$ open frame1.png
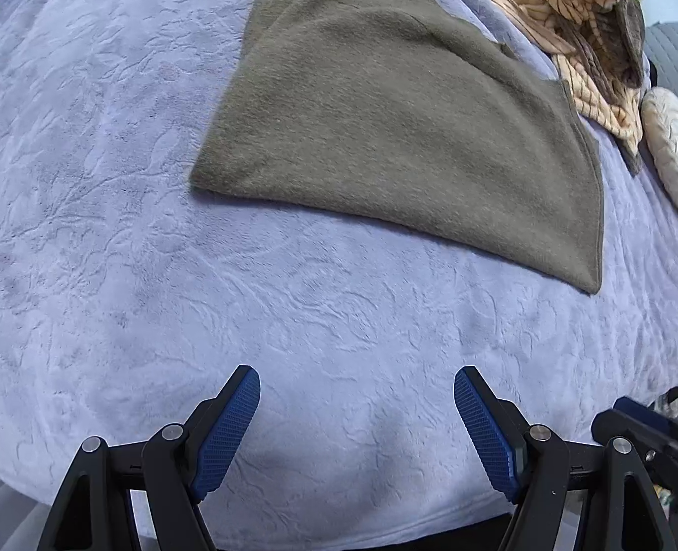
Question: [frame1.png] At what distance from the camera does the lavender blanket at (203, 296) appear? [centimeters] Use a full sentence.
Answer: The lavender blanket at (203, 296) appears at a camera distance of 16.4 centimetres.

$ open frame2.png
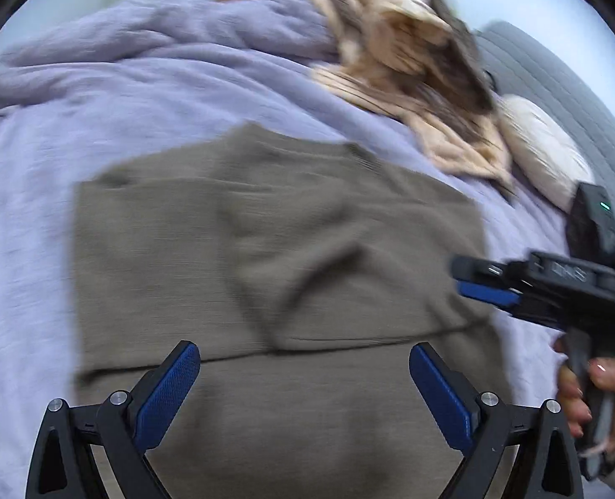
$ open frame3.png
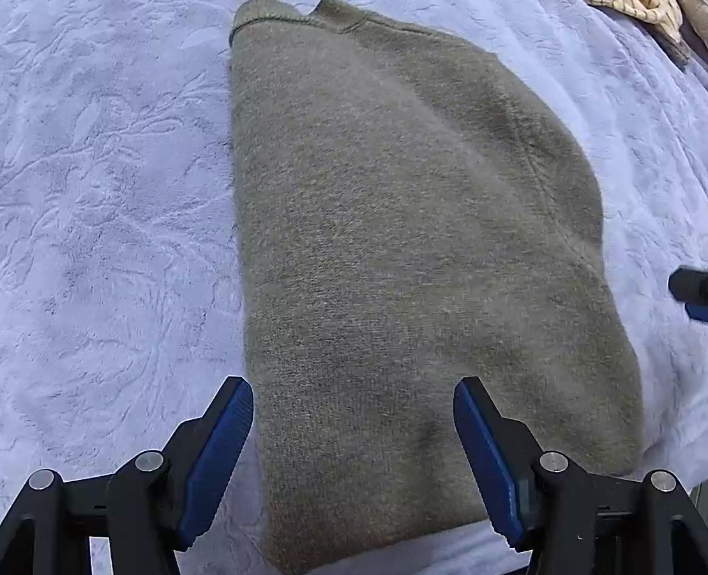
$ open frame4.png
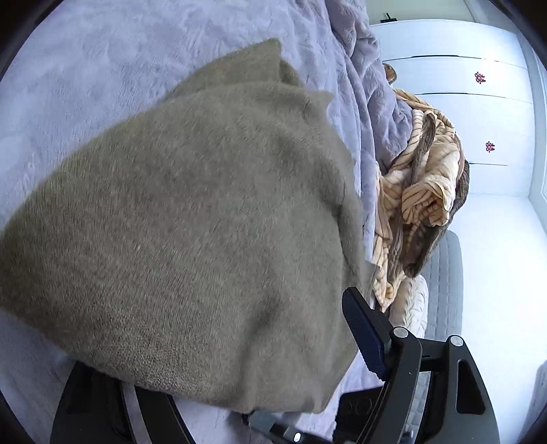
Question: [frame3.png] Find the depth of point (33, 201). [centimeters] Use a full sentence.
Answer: In camera coordinates, point (33, 201) has a depth of 16.2 centimetres.

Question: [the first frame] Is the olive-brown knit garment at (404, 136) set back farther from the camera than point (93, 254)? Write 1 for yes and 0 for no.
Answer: 1

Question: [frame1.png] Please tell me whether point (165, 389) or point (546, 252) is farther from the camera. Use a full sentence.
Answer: From the camera's viewpoint, the farther of point (165, 389) and point (546, 252) is point (546, 252).

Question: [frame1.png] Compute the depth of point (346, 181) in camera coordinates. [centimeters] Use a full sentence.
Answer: Point (346, 181) sits 17.6 centimetres from the camera.

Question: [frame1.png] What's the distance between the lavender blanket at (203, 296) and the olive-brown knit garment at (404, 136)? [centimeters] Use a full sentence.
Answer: Going straight from the lavender blanket at (203, 296) to the olive-brown knit garment at (404, 136) covers 16.5 centimetres.

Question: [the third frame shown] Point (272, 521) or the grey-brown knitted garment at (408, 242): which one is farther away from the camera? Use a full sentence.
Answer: Of point (272, 521) and the grey-brown knitted garment at (408, 242), the one with the larger depth is the grey-brown knitted garment at (408, 242).

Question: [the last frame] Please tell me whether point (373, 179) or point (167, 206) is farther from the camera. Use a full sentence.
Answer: In terms of distance to the camera, between point (373, 179) and point (167, 206) the larger belongs to point (373, 179).

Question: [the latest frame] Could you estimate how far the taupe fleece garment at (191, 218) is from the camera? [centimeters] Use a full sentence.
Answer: The taupe fleece garment at (191, 218) is at a depth of 8.5 centimetres.

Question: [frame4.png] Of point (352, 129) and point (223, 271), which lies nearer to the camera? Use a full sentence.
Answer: Of point (352, 129) and point (223, 271), nearest the camera position is point (223, 271).

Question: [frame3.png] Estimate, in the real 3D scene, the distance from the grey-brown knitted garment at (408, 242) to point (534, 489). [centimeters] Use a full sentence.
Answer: The distance from the grey-brown knitted garment at (408, 242) to point (534, 489) is 10.6 centimetres.

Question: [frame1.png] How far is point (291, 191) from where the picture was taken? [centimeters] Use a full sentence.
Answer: Along the camera's viewing axis, point (291, 191) is 17.3 centimetres out.

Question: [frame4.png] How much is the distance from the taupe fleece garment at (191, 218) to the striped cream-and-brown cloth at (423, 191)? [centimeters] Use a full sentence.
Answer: The distance from the taupe fleece garment at (191, 218) to the striped cream-and-brown cloth at (423, 191) is 50.9 centimetres.

